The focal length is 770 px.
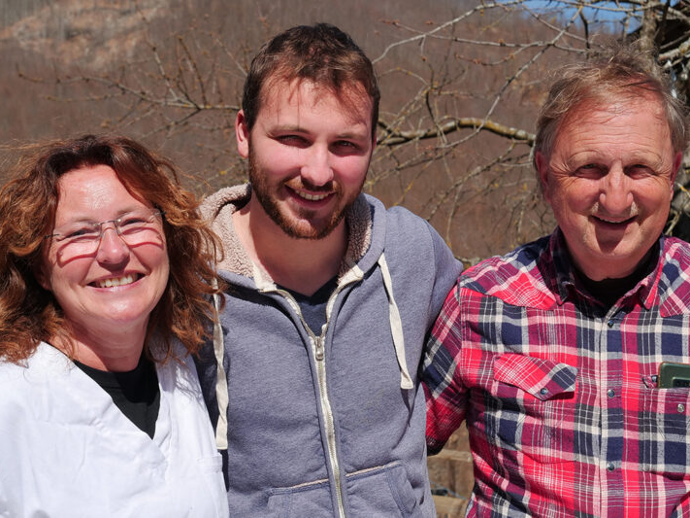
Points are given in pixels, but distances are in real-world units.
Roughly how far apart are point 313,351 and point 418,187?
4679mm

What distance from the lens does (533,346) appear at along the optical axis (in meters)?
1.88

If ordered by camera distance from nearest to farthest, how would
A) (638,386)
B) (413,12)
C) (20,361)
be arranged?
1. (20,361)
2. (638,386)
3. (413,12)

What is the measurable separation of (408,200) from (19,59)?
32.0ft

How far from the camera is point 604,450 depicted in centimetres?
179

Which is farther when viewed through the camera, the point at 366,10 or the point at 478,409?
the point at 366,10

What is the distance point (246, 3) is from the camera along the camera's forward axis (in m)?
7.45

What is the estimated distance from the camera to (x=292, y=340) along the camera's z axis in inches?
73.5

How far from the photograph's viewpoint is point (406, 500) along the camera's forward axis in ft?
6.24

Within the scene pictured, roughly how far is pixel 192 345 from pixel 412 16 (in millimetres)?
4686

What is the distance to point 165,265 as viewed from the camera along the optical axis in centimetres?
166

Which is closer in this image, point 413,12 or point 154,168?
point 154,168

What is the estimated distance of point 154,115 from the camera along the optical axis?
228 inches

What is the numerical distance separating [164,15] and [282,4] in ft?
9.82

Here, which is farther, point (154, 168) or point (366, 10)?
point (366, 10)

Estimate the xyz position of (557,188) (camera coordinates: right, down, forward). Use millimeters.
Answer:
(516, -172, 1855)

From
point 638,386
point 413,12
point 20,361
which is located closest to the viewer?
point 20,361

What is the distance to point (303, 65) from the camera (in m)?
1.84

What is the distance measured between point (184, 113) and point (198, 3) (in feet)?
9.77

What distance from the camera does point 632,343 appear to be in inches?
71.8

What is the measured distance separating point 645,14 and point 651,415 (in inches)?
120

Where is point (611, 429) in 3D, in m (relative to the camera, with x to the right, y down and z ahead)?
(0.63, 0.40, 1.79)

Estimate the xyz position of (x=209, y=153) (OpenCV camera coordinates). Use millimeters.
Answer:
(-975, -759, 5494)
